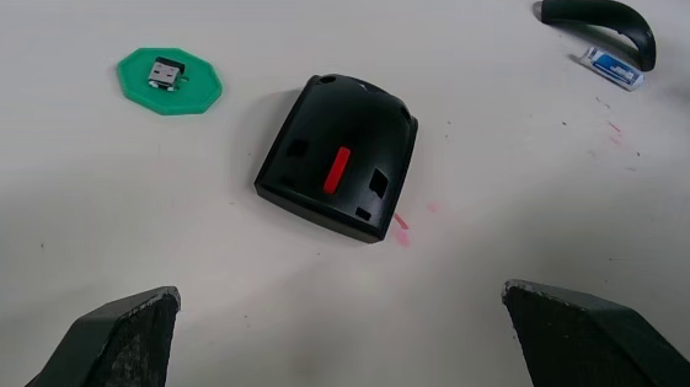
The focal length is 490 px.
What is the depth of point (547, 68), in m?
0.321
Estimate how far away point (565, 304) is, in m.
0.079
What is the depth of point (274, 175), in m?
0.184
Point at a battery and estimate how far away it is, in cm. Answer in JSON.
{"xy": [600, 62], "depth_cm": 33.4}
